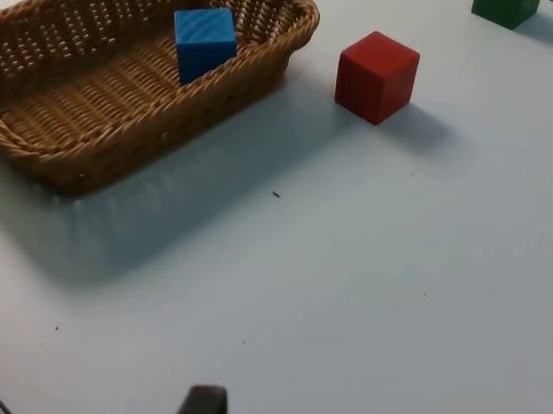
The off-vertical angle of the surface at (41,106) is 89°.
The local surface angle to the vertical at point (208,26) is 88°.
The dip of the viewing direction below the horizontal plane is 45°.
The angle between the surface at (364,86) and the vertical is 1°.
